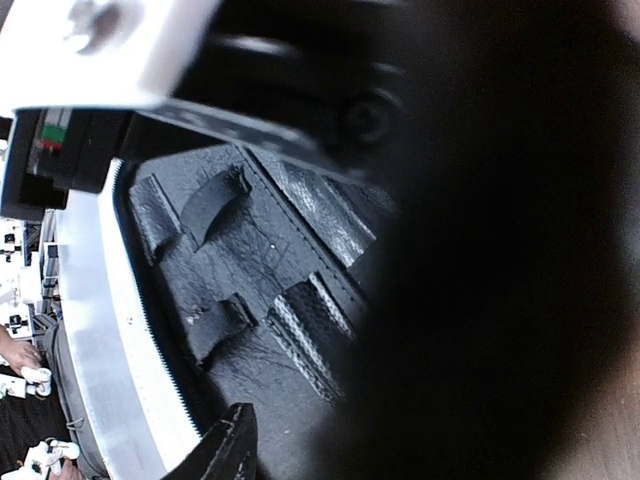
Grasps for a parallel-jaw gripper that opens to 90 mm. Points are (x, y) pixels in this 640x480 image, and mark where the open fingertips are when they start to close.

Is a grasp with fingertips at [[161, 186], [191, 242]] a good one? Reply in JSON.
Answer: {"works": false, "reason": "slips"}

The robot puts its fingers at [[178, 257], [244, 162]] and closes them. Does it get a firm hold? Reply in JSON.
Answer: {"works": false, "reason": "slips"}

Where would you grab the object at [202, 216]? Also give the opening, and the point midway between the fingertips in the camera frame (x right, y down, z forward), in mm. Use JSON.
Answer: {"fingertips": [[197, 179], [223, 249]], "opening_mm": 43, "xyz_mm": [-54, -12, 151]}

